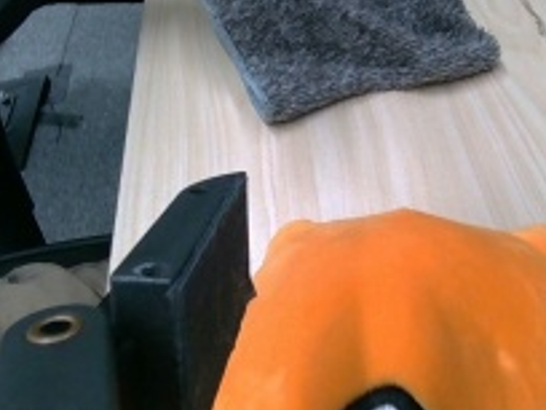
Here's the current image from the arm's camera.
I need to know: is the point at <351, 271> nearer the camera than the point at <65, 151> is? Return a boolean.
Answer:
true
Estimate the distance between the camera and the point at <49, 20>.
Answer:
1.67 meters
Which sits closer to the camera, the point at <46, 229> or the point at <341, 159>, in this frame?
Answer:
the point at <341, 159>
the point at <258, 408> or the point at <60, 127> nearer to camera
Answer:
the point at <258, 408>
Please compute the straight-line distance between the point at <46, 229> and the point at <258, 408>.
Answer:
1.16 meters
